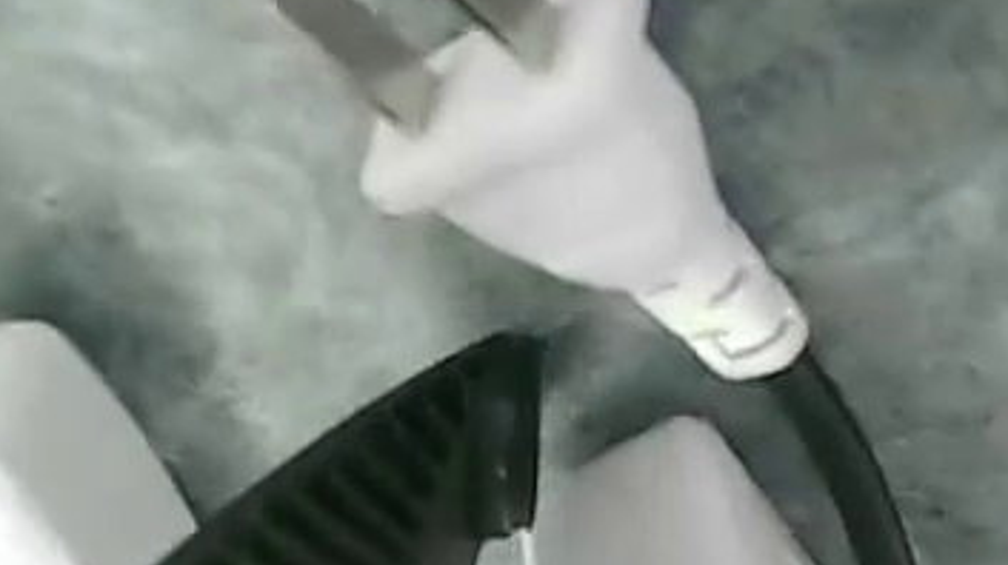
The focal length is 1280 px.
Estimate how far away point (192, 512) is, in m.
0.135
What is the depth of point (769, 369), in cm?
11.7
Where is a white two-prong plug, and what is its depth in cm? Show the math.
Location: (543, 132)
Edge pixels: (412, 213), (682, 83)
Size in the image = √((682 − 412)² + (213 − 83)²) = 300 px
Actual size ≈ 2.3 cm
Distance = focal length × actual size ÷ size in the image = 1280 × 2.3 ÷ 300 = 9.8 cm
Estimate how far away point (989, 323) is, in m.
0.119
